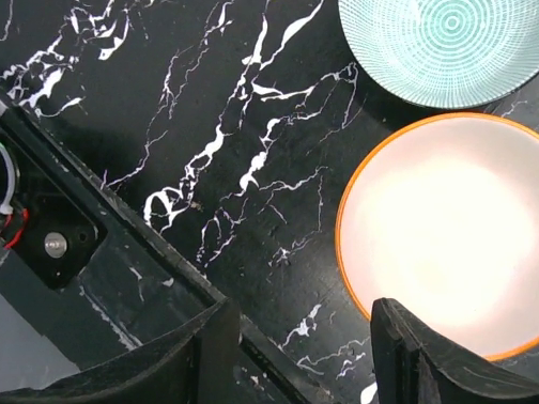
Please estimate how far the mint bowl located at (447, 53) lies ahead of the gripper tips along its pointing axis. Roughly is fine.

The mint bowl located at (447, 53) is 14 centimetres ahead.

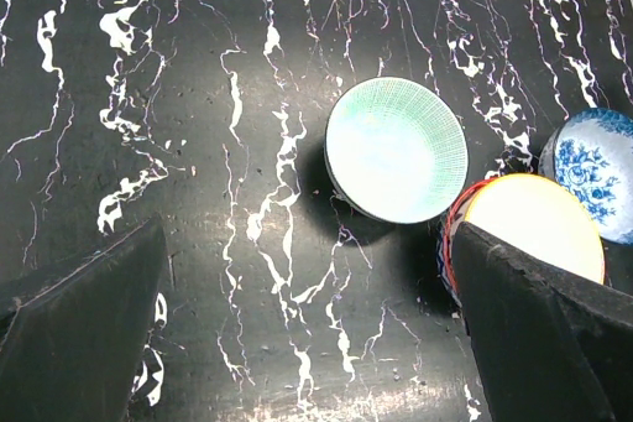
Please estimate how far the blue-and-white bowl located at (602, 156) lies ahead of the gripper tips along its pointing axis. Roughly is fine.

The blue-and-white bowl located at (602, 156) is 21 centimetres ahead.

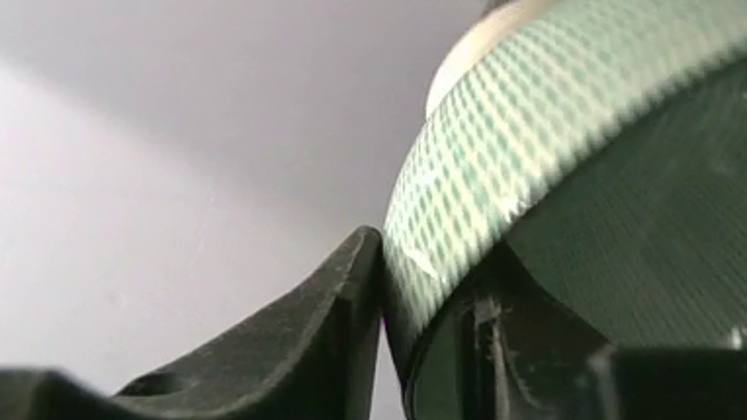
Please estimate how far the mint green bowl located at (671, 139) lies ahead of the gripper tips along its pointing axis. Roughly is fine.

The mint green bowl located at (671, 139) is 3 centimetres ahead.

